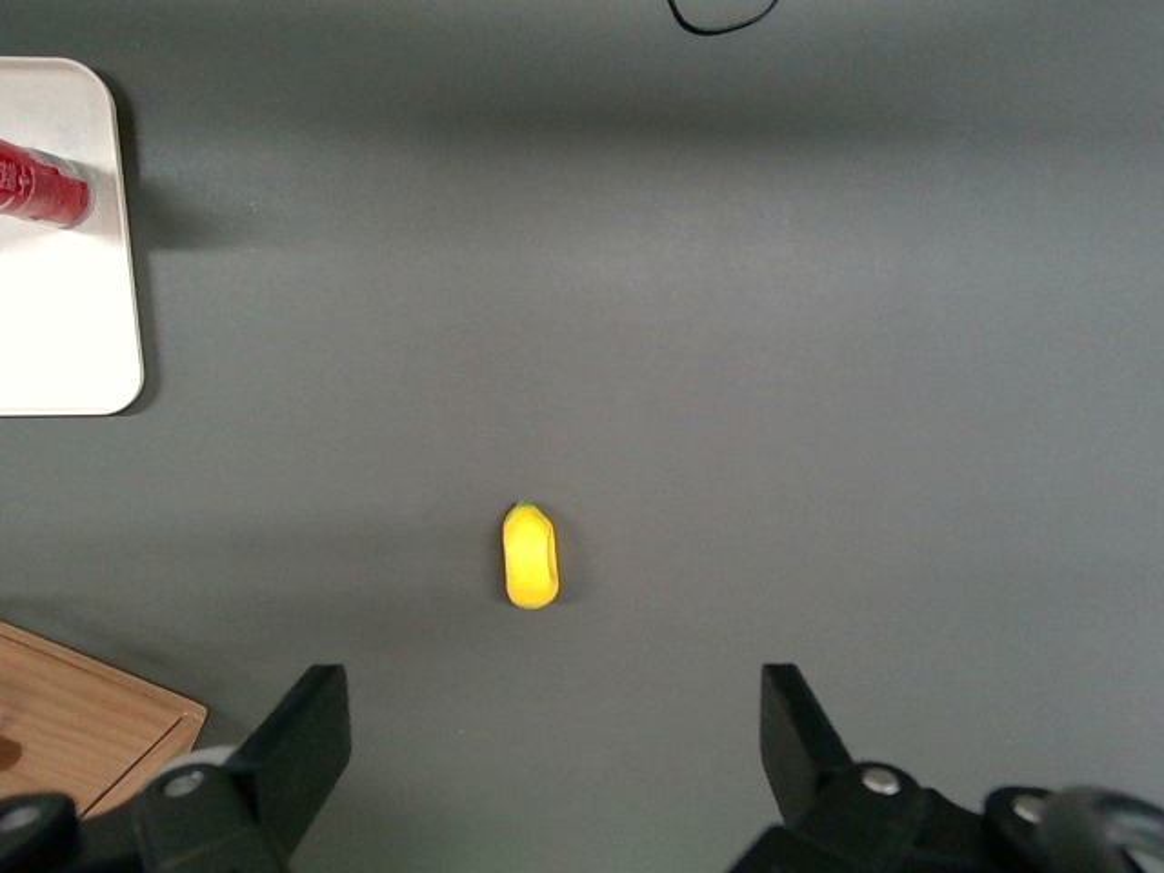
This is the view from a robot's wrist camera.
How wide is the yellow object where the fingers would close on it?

3.9 cm

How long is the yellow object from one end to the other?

8.5 cm

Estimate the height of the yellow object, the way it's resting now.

4.7 cm

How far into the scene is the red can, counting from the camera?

48.0 cm

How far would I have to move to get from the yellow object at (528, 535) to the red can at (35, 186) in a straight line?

42.6 cm

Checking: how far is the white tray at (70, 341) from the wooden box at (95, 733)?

30.6 cm

